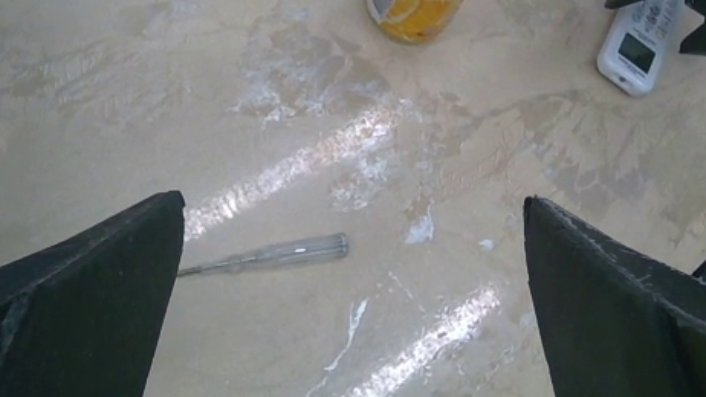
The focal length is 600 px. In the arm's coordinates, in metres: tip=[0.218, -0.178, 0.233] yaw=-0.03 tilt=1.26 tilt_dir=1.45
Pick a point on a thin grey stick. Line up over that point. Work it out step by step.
Thin grey stick: pixel (266, 255)
Spot straight below the gripper: (258, 300)
Gap right in the image ≈ 0.002 m
Gap up in the image ≈ 0.025 m
Image right, in the arm's axes = (cos(yaw), sin(yaw)) = (cos(-0.03), sin(-0.03)) = (1.000, -0.030)
Image up, in the arm's axes = (-sin(yaw), cos(yaw)) = (0.030, 1.000)
Move = gap right · image right + gap up · image up = 0.002 · (1.000, -0.030) + 0.025 · (0.030, 1.000) = (0.003, 0.025) m
New position = tip + move = (0.218, -0.178) + (0.003, 0.025) = (0.221, -0.153) m
Length of the move = √(0.003² + 0.025²) = 0.025 m
Already lined up (within 0.02 m)? 0.025 ≥ 0.02, so no
